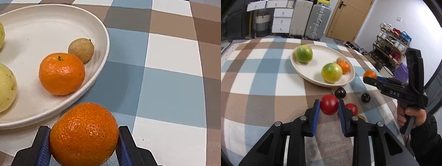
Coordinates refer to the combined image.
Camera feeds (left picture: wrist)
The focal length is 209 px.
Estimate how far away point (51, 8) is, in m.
0.305
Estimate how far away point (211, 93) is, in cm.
19.7
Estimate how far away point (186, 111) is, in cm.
18.7
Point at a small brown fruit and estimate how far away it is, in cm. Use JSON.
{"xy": [80, 50], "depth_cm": 22.6}
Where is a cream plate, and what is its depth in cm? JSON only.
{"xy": [36, 16], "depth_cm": 31.3}
